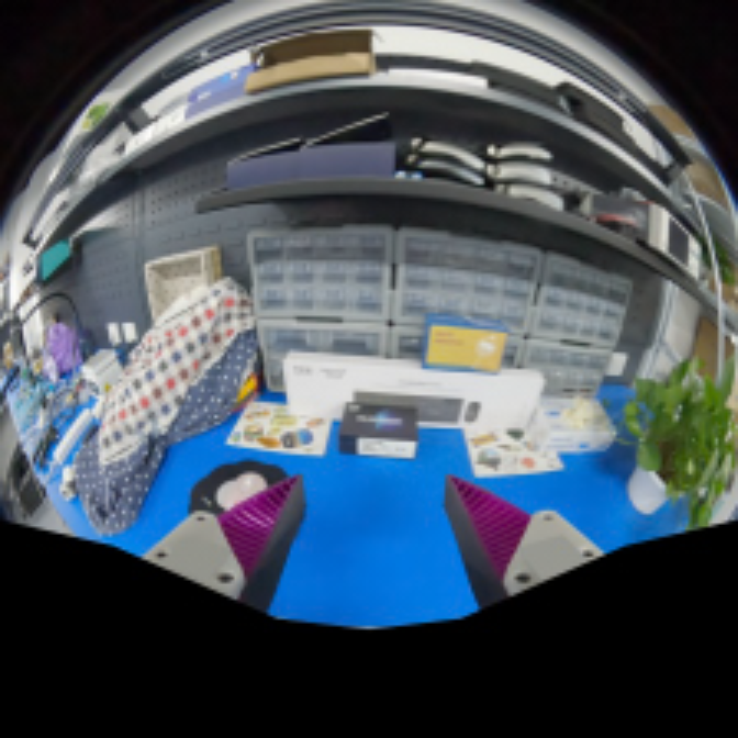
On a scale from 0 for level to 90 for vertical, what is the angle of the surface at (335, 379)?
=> 88 deg
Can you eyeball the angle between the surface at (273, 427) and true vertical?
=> 89 deg
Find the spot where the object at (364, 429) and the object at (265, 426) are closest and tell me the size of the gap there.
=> 3.5 cm
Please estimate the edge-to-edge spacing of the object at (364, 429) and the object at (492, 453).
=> 11.1 cm
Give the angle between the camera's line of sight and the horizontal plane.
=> 31 deg
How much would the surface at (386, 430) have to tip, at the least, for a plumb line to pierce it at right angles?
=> 5 deg
